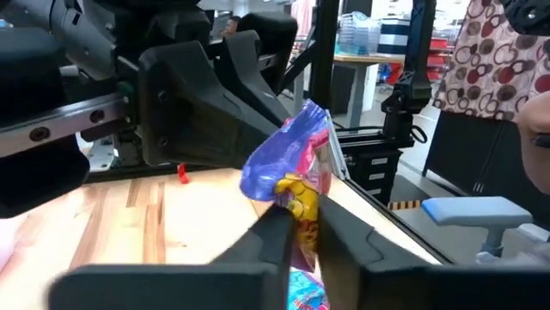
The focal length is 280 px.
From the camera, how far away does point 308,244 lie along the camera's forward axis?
94 millimetres

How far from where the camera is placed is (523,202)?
5.411 feet

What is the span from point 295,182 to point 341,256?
31mm

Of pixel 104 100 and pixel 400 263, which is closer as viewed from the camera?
pixel 400 263

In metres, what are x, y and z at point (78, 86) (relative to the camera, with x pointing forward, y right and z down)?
(0.118, -0.085, -0.030)

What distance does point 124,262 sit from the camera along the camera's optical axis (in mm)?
308

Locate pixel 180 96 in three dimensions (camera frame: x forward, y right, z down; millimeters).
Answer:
(122, -42, -27)

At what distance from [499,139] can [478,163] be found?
0.747 ft

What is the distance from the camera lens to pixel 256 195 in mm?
94

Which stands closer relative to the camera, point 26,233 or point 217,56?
point 217,56

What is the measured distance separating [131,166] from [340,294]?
500 millimetres

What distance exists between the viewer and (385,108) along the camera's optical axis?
2.259 ft

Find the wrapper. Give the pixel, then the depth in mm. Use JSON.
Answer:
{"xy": [279, 163], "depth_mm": 99}

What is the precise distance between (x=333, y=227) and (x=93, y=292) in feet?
0.189

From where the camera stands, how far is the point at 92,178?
1.519ft

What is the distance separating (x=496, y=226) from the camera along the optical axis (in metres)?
0.668

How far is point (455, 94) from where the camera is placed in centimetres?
211.9

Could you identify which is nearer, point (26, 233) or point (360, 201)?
point (26, 233)
